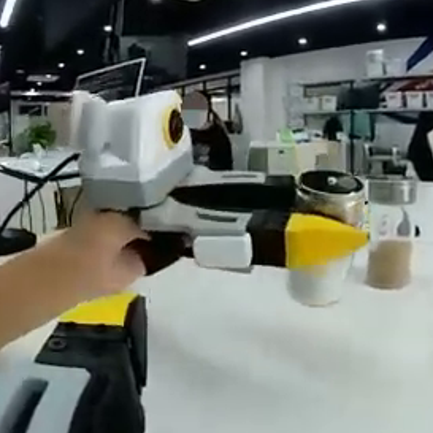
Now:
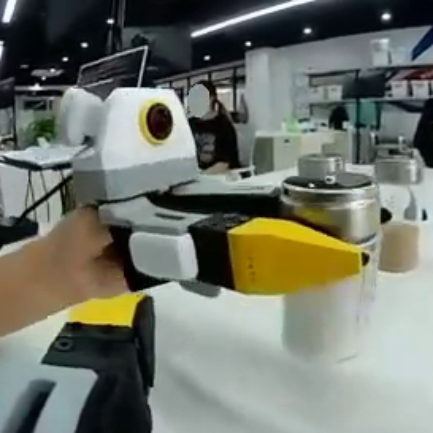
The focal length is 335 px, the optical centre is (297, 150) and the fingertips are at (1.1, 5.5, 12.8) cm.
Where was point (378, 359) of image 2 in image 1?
[374, 368]
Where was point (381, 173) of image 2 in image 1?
[374, 194]
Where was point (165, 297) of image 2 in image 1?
[160, 301]
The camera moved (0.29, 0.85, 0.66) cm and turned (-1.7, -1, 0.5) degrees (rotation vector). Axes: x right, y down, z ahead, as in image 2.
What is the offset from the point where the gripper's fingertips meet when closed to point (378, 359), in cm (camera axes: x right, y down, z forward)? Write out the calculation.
Same point in image 1: (374, 368)
Lens distortion: too large to triangulate
Estimated depth ≈ 19.7 cm
Right of the camera ≈ 5.7 cm
Down from the camera ≈ 14.7 cm
Offset = (right, down, depth) - fingertips = (5.7, 14.7, 19.7) - (1.1, 5.5, 12.8) = (4.6, 9.2, 6.9) cm
Between the fingers? no
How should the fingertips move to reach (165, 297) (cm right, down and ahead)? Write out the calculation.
Same point in image 1: (160, 301)
Lens distortion: too large to triangulate
Estimated depth ≈ 29.0 cm
Right of the camera ≈ -13.0 cm
Down from the camera ≈ 14.6 cm
Offset = (right, down, depth) - fingertips = (-13.0, 14.6, 29.0) - (1.1, 5.5, 12.8) = (-14.1, 9.1, 16.2) cm
Between the fingers? no
